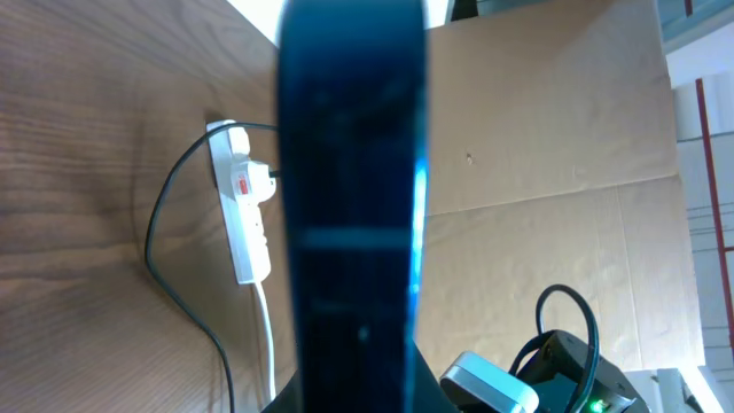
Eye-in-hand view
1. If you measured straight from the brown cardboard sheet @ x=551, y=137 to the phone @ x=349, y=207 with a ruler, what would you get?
It comes to 0.876 metres.
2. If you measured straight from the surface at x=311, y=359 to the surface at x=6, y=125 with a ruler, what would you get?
It comes to 0.288 metres.
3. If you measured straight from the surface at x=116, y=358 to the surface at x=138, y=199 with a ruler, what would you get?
It comes to 0.131 metres.
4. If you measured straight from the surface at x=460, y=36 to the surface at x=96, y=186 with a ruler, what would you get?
It comes to 0.770 metres.
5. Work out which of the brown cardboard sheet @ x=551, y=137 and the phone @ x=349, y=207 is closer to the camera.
Should be the phone.
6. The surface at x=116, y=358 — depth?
0.278 metres, roughly.
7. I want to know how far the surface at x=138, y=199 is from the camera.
Roughly 0.326 metres.
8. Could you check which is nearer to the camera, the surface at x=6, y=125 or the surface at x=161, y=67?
The surface at x=6, y=125 is closer.
